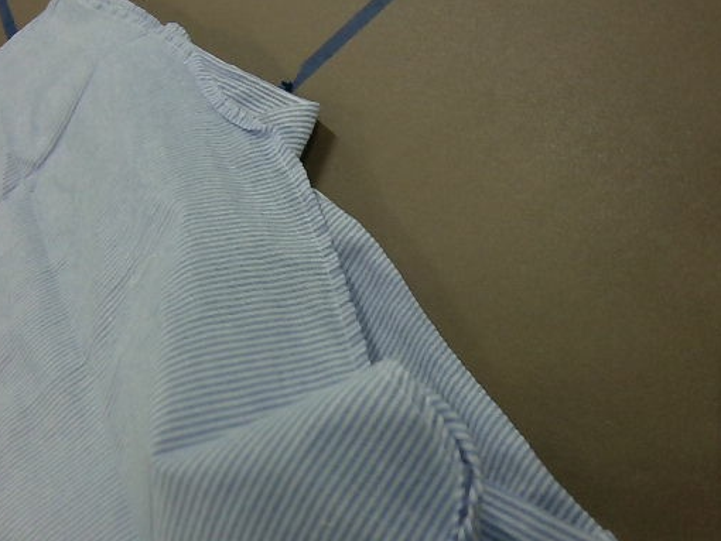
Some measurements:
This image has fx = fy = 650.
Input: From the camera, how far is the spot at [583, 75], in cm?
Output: Maybe 23.3 centimetres.
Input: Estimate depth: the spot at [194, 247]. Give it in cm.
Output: Estimated at 25.2 centimetres.
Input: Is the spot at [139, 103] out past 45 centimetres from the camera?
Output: nope
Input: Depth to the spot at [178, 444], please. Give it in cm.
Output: It's about 19.9 centimetres away.
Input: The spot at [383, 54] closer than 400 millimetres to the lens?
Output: yep
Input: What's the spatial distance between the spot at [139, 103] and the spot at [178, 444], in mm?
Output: About 202 millimetres.
